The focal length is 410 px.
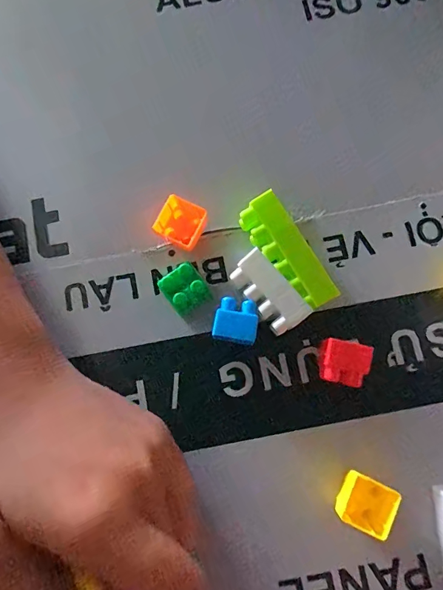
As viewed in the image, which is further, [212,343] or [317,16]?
[317,16]

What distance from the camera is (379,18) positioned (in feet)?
0.769

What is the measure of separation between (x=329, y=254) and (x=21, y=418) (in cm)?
15.6

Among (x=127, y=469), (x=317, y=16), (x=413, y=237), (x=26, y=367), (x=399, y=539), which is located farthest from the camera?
(x=317, y=16)

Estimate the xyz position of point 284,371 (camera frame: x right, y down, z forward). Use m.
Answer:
(0.031, 0.037, 0.198)

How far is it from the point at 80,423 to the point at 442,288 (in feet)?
0.591

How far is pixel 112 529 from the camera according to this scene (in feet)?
0.419

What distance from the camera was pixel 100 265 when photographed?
208 mm

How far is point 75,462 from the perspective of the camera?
138 millimetres

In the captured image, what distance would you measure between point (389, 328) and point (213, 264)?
0.093m

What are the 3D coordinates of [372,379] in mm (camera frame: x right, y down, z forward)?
(73, 41, 196)

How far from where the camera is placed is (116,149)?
1.876 feet

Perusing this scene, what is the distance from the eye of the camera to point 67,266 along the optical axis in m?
0.209

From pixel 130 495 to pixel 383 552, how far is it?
123mm

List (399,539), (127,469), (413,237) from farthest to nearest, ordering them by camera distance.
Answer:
(413,237), (399,539), (127,469)

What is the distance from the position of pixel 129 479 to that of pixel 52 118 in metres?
0.477

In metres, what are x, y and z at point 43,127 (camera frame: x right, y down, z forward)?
(-0.216, -0.205, 0.495)

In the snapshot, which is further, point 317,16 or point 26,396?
point 317,16

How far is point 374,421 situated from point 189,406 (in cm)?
8.9

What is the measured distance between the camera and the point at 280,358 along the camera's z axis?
0.652 feet

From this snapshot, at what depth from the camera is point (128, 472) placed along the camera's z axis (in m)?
0.140

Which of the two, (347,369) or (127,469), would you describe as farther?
(347,369)

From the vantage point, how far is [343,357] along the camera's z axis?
18.0 cm
